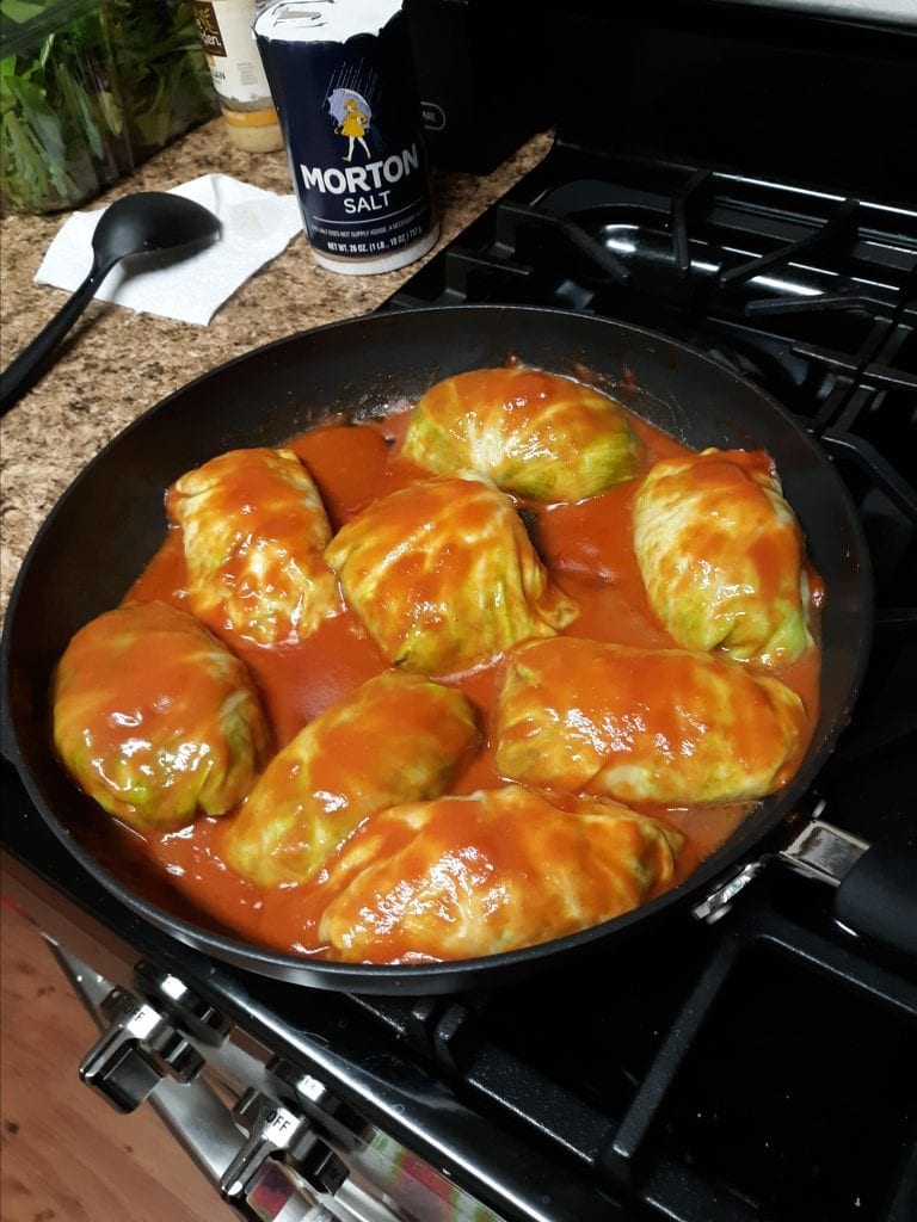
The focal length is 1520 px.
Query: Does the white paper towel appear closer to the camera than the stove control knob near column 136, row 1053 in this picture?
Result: nope
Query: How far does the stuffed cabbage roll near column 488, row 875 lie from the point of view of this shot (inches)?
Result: 20.2
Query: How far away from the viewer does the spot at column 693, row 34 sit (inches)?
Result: 29.0
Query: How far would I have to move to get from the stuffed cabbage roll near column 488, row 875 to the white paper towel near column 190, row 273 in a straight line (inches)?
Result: 16.9
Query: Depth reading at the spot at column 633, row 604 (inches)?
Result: 24.3
